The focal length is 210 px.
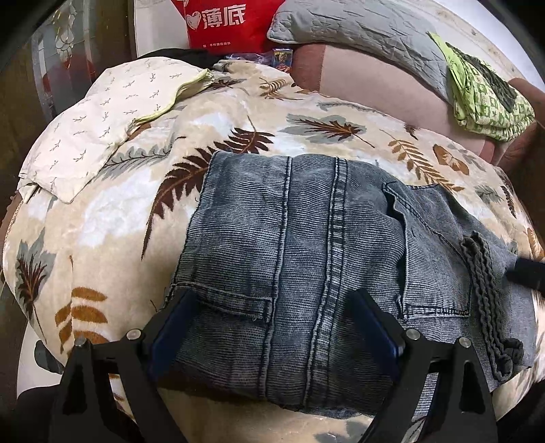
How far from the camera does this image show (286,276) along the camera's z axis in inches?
4.12

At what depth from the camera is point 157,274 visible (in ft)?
0.400

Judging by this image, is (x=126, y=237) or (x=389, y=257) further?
(x=126, y=237)

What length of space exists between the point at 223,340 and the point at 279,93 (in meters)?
0.504

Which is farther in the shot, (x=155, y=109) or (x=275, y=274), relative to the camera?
(x=155, y=109)

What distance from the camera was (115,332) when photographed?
0.320 feet

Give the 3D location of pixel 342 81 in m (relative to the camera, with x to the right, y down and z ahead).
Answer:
(0.200, -0.429, 0.447)

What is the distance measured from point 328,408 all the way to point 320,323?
45mm

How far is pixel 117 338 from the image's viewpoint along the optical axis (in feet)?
0.314

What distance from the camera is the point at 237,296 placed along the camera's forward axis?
99 millimetres

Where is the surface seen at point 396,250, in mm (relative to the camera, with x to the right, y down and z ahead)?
(74, 10, 108)

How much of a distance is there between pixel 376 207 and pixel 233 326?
11.5cm

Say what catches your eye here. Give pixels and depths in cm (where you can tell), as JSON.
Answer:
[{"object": "faded blue-grey denim pants", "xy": [306, 245], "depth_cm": 11.3}, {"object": "dark braided drawstring", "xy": [483, 292]}]

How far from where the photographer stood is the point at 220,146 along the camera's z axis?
210 mm

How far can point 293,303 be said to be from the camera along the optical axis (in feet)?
0.318

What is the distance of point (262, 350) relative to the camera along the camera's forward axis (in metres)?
0.083

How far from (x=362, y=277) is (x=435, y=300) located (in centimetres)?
5.9

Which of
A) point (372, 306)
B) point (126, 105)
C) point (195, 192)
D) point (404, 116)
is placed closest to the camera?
point (372, 306)
